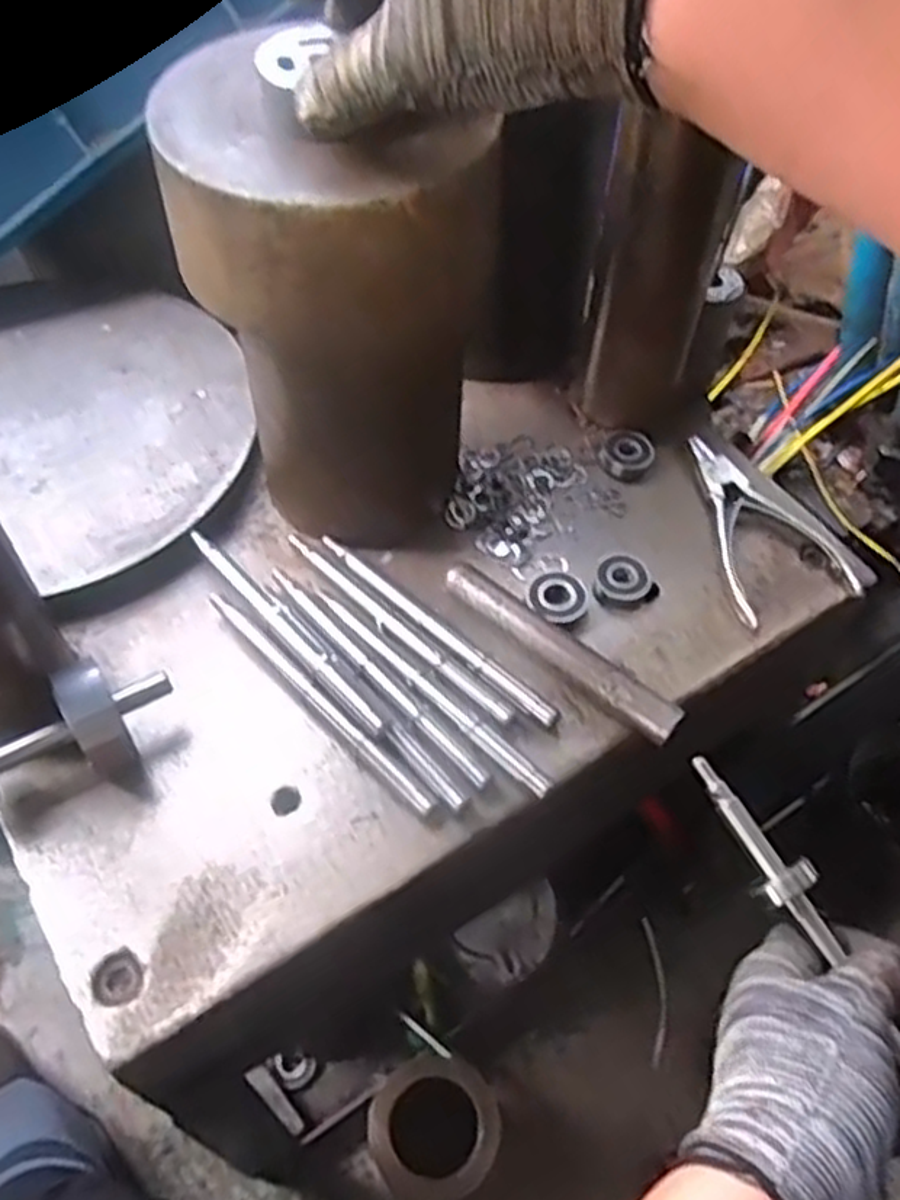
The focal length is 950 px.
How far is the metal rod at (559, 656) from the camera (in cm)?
48.9
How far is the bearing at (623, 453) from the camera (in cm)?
57.9
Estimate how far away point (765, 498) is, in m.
0.542
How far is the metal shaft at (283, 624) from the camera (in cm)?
49.1
